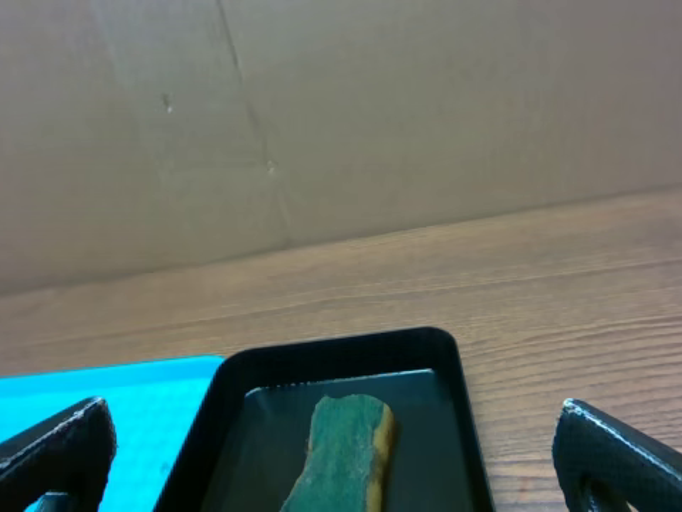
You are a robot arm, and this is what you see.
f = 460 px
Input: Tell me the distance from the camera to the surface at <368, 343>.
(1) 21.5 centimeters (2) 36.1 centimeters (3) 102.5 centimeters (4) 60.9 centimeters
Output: 2
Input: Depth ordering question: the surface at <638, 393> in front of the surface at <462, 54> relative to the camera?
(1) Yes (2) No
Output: 1
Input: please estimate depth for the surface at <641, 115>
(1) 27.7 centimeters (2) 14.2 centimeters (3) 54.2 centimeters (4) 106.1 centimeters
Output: 3
